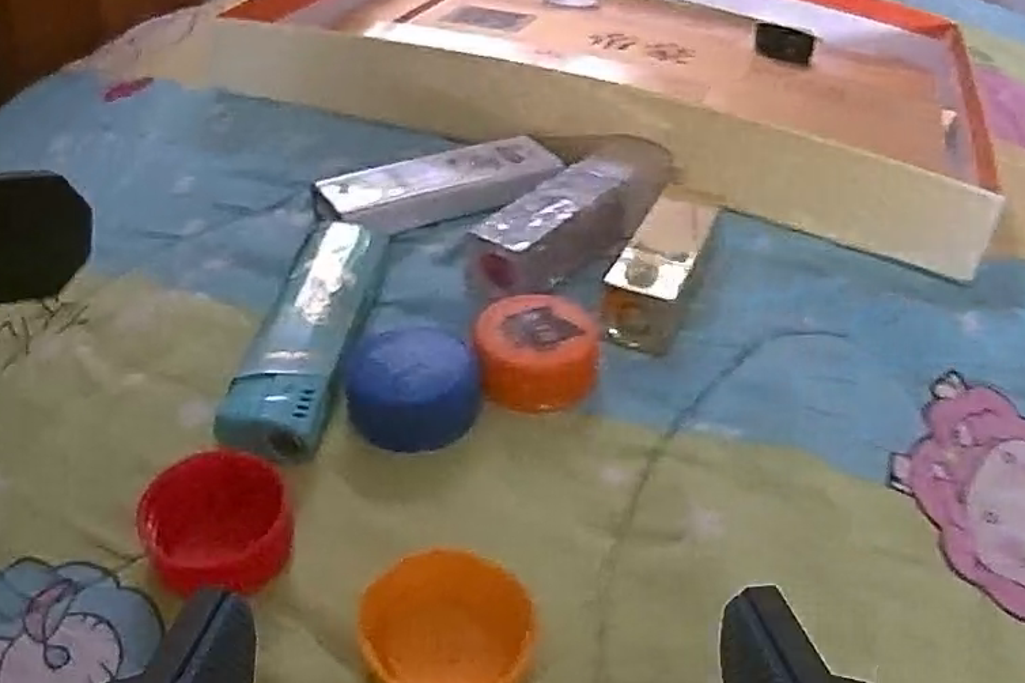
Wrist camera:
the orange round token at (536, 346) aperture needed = 0.03 meters.
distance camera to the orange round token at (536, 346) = 0.19 meters.
